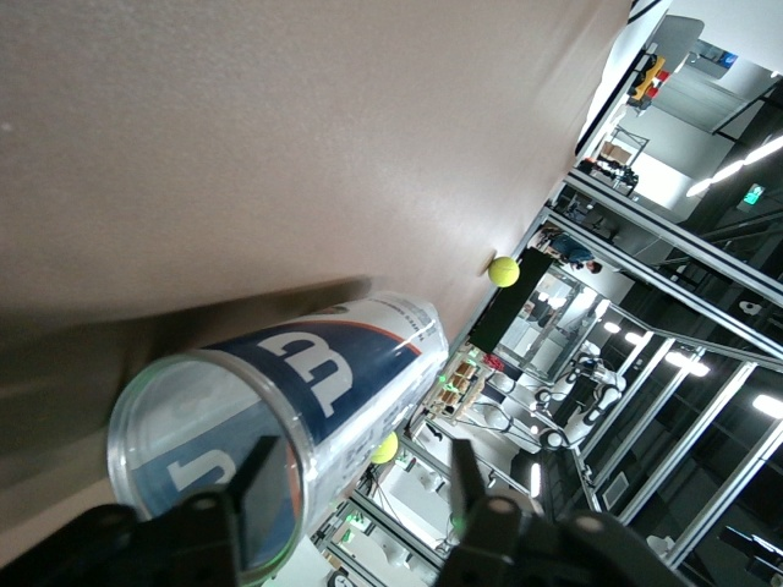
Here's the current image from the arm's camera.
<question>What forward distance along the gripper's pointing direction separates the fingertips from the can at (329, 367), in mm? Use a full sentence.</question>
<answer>Projected onto the approach axis, the distance from the fingertips to the can at (329, 367) comes to 12 mm.</answer>
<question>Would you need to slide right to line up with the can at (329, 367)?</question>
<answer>No.</answer>
